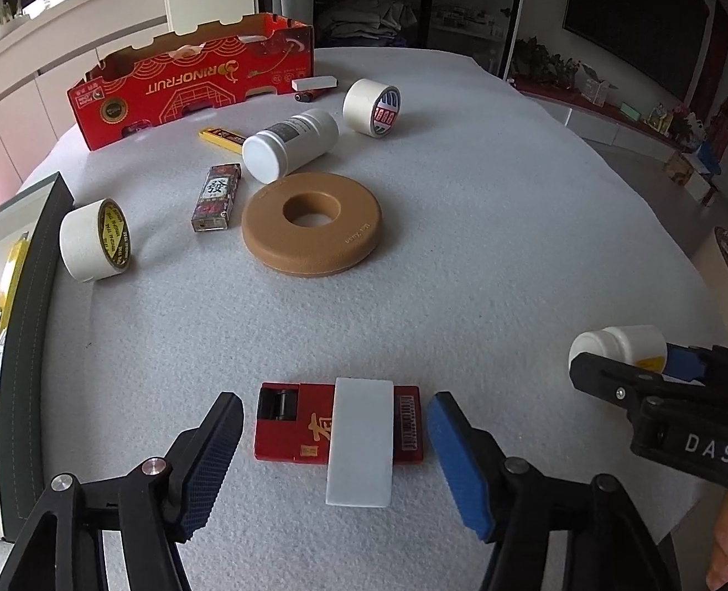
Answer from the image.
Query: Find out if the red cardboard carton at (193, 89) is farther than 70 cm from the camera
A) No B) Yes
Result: A)
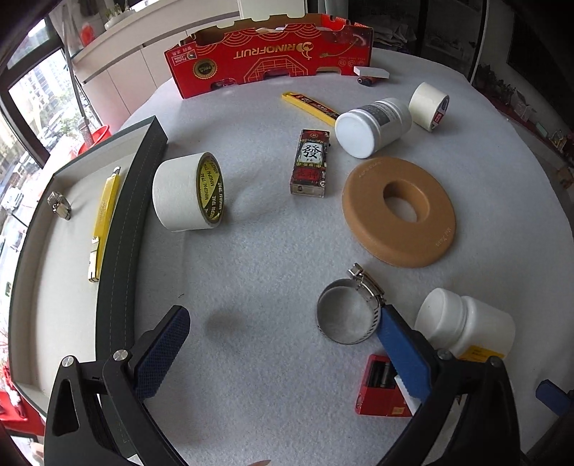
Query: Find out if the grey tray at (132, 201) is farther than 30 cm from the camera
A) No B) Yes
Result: A)
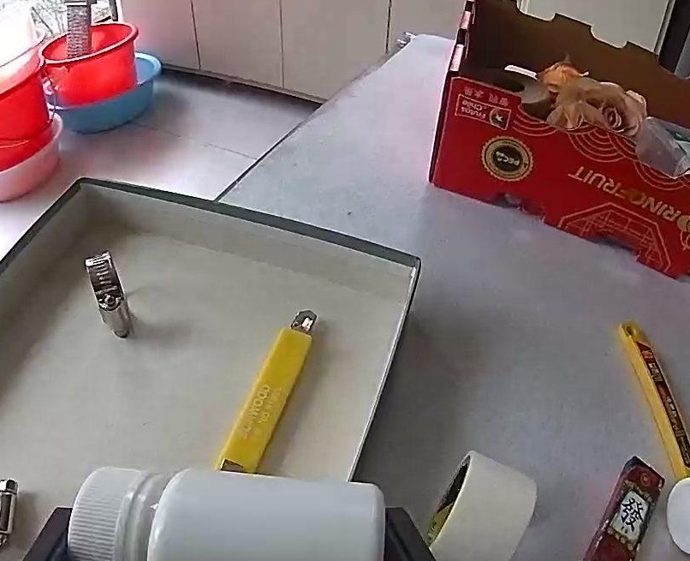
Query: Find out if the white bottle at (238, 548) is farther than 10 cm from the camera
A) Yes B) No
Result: B)
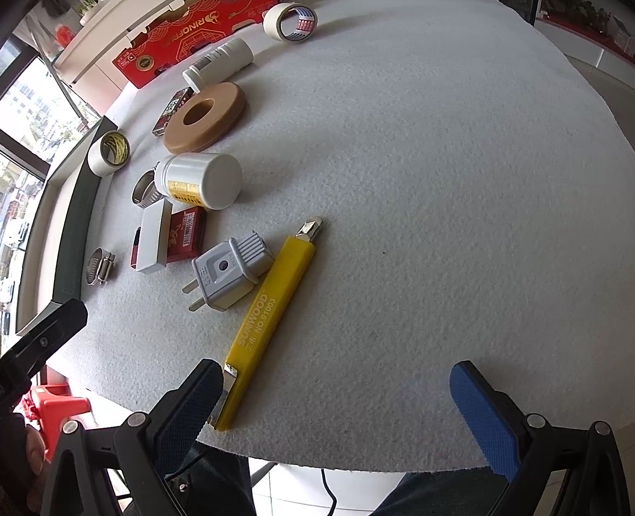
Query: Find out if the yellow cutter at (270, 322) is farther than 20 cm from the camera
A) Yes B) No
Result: B)
